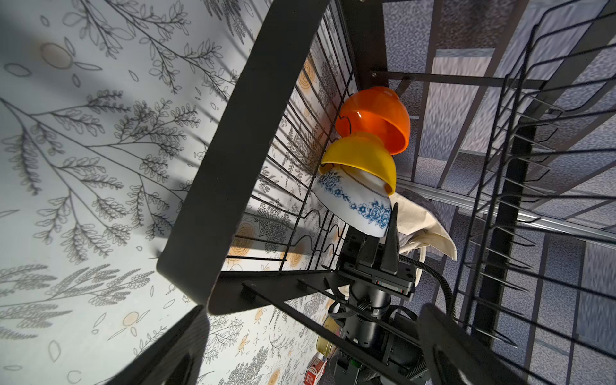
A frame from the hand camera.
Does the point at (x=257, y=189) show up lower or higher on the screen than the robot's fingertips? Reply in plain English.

In the 2D image, the point at (x=257, y=189) appears higher than the robot's fingertips.

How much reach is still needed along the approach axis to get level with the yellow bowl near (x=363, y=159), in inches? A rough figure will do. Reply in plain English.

The fingertips would draw level with the yellow bowl near (x=363, y=159) after a forward move of 7 inches.

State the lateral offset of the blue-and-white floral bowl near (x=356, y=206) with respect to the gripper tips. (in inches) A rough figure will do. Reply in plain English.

Lining my fingers up with the blue-and-white floral bowl near (x=356, y=206) takes a sideways move of 2 inches to the right.

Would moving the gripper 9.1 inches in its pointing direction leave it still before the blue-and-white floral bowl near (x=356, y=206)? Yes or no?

No

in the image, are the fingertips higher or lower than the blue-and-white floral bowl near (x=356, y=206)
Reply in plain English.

In the image, the fingertips appear lower than the blue-and-white floral bowl near (x=356, y=206).

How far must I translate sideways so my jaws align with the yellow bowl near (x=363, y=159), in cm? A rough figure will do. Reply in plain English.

The side offset from the fingertips to the yellow bowl near (x=363, y=159) works out to 6 centimetres to the right.

